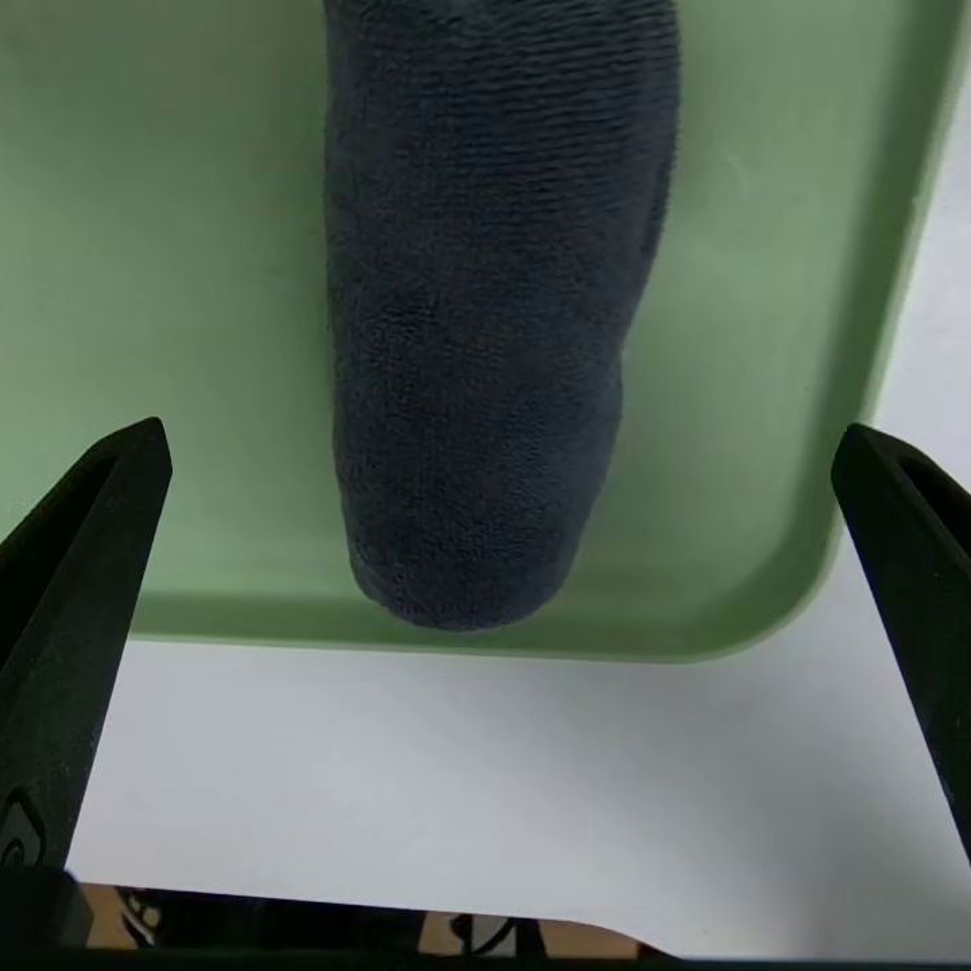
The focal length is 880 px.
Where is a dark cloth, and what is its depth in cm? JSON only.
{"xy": [496, 310], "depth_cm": 13.7}
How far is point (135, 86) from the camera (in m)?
0.169
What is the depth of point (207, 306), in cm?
19.1
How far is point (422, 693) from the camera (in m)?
0.249
